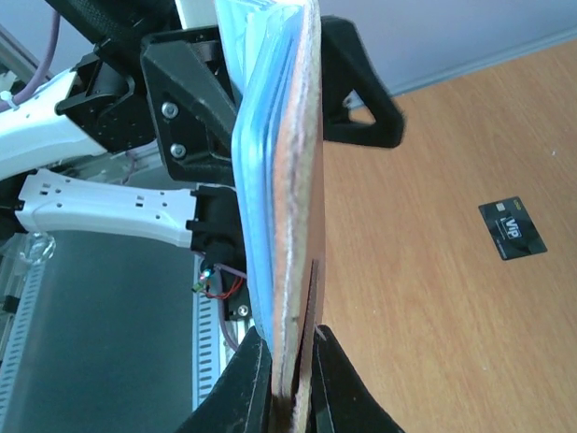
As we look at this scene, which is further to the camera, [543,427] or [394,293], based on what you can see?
[394,293]

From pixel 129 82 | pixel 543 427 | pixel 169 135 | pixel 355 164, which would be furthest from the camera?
pixel 355 164

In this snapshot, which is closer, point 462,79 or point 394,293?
point 394,293

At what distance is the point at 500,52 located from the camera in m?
0.656

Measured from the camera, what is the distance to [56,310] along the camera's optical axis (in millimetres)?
654

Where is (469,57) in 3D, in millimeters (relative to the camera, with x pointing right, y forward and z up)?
(332, 669, 292)

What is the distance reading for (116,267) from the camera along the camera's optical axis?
0.659 meters

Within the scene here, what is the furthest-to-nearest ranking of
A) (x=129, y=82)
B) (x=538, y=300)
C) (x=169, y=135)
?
(x=538, y=300)
(x=129, y=82)
(x=169, y=135)

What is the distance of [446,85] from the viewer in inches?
24.65

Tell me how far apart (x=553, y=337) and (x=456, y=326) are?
9.9 centimetres

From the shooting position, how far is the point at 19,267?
2.400ft

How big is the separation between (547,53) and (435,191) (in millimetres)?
313

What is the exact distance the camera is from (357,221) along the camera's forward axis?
1.821ft

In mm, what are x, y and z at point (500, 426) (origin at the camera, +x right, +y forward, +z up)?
(223, 384, -221)

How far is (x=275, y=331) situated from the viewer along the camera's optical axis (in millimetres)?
69

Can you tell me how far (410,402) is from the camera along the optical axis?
1.378 ft

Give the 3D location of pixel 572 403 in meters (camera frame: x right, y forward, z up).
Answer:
(0.292, 0.376, -0.192)

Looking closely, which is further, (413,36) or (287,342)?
(413,36)

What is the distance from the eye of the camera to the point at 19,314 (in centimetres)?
67.4

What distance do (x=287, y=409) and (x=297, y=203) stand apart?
0.132 ft

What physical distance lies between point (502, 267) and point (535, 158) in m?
0.175

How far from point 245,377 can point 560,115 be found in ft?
2.116

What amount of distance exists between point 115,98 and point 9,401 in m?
0.603
